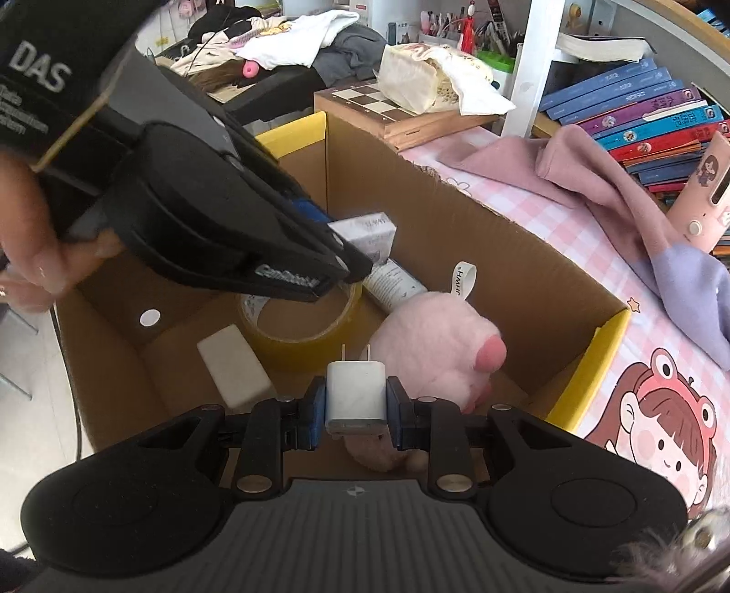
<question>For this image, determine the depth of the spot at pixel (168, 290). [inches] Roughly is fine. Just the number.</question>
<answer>9</answer>
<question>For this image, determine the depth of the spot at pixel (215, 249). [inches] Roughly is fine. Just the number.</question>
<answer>3</answer>
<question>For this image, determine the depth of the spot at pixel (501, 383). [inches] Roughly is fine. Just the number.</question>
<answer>9</answer>
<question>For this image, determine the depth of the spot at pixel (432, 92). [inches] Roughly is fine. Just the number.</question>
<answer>13</answer>
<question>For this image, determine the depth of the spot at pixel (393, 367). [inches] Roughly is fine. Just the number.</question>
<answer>7</answer>
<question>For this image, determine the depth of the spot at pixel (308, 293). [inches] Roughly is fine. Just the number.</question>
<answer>4</answer>
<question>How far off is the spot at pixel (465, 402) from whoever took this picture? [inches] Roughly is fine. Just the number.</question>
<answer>7</answer>
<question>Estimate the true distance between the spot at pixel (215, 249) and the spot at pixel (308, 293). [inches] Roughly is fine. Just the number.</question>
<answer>2</answer>
